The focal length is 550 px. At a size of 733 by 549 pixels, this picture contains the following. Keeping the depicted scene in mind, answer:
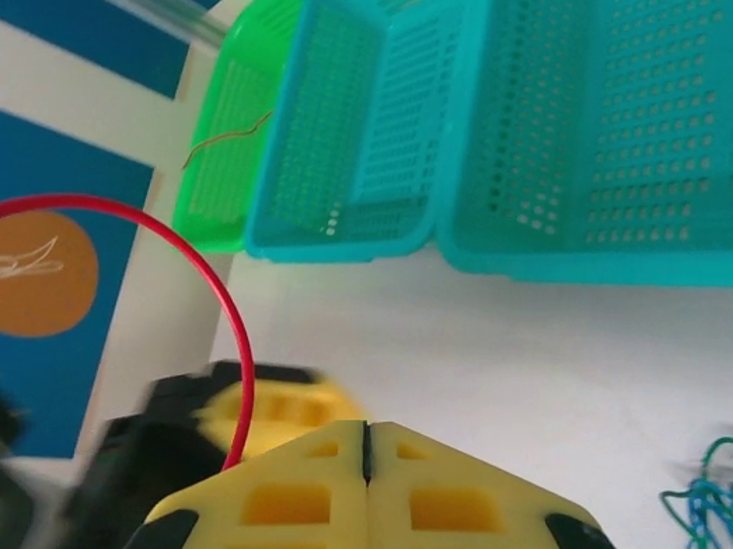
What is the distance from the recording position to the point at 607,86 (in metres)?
0.406

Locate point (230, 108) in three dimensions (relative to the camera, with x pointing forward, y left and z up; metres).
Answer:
(0.795, 0.199, 0.244)

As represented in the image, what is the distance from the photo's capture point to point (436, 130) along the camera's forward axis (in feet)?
1.758

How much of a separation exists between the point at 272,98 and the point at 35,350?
0.479m

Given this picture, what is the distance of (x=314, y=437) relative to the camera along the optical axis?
8.4 centimetres

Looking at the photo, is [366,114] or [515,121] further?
[366,114]

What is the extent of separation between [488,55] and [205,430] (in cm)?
31.6

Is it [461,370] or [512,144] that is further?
[461,370]

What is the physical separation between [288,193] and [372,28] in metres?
0.232

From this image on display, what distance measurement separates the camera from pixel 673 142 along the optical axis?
1.183 ft

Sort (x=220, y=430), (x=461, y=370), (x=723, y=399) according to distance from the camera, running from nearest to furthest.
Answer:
1. (x=220, y=430)
2. (x=723, y=399)
3. (x=461, y=370)

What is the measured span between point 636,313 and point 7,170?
0.714 metres

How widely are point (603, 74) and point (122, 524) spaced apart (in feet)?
1.372

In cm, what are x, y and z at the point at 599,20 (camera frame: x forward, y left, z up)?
(42.3, -18.3, 20.0)

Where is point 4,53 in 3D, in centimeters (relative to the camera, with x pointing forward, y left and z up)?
(67.0, 45.4, 27.7)

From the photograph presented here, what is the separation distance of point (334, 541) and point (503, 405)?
0.375 metres

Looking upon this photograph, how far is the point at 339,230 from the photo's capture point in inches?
23.69

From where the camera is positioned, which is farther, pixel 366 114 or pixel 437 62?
pixel 366 114

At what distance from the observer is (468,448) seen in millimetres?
426

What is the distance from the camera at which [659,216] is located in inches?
14.00

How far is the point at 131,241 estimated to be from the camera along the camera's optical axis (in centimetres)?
76.7

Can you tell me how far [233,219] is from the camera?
2.595 ft

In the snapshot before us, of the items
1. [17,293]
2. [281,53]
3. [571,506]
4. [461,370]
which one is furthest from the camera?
[281,53]
